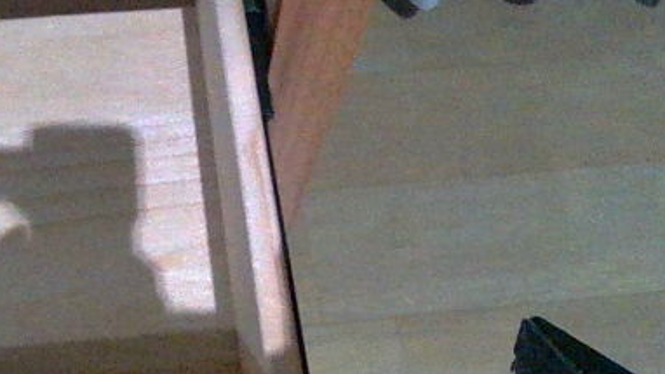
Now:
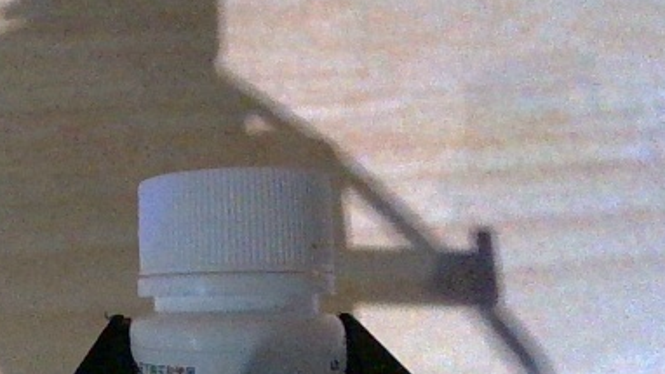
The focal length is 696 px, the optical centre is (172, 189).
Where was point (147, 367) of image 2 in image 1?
moved
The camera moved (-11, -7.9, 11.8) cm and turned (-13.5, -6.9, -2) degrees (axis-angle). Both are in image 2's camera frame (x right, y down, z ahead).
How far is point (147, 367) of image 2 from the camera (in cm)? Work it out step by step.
Same point in image 1: it moved, so can't triangulate
Estimated depth ≈ 8.2 cm
